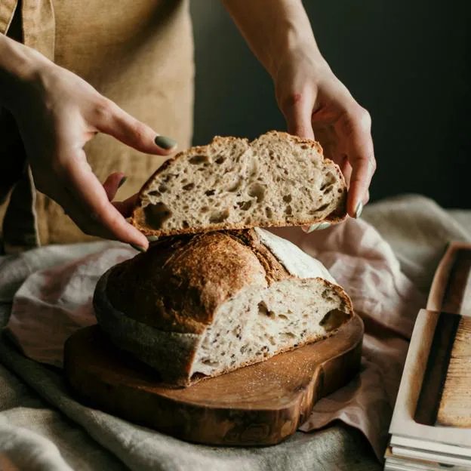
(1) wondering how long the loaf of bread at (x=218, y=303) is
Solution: close to 210 millimeters
